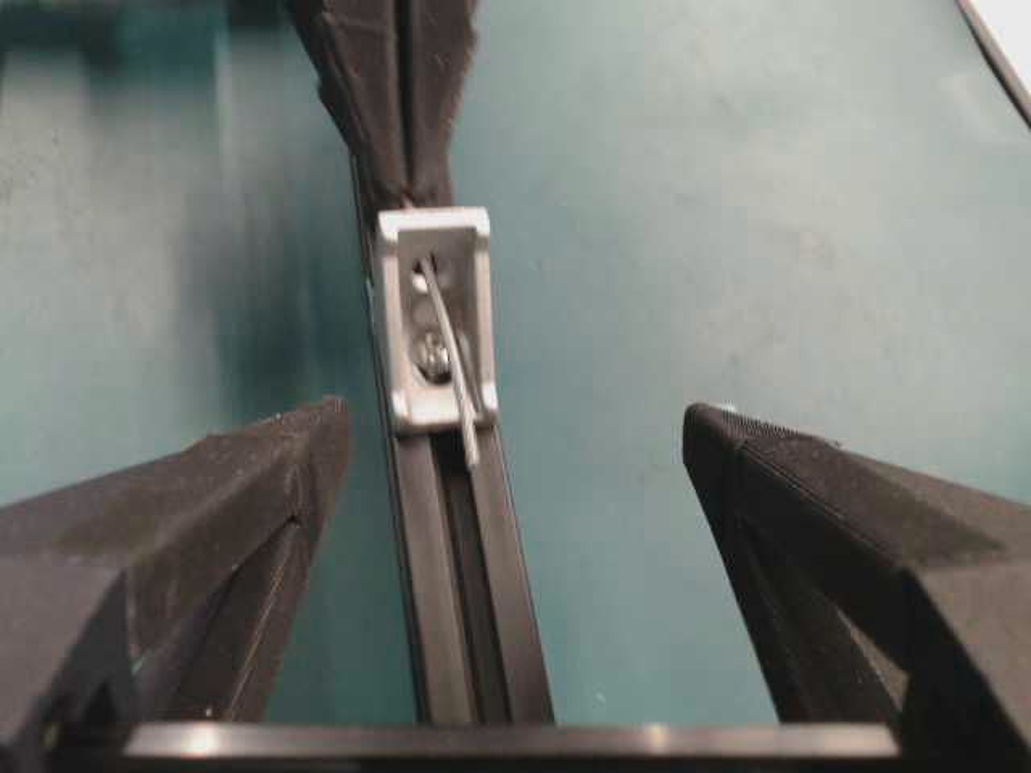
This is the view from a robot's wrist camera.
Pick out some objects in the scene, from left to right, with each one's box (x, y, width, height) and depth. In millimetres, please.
1. silver metal bracket: [374, 208, 124, 227]; 187 mm
2. metal screw: [412, 329, 39, 56]; 187 mm

